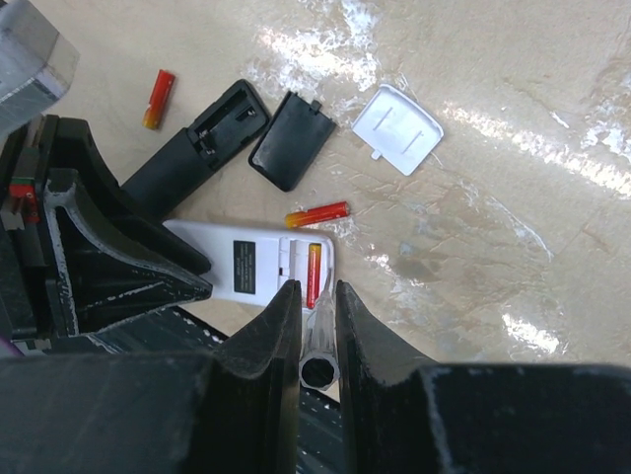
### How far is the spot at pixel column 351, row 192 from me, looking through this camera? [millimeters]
255

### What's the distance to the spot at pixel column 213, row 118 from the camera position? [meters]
0.268

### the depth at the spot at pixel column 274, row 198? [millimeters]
272

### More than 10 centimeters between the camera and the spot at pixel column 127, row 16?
Yes.

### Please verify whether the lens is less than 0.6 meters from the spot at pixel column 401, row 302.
Yes.

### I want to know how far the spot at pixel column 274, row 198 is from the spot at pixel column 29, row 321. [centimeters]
15.5

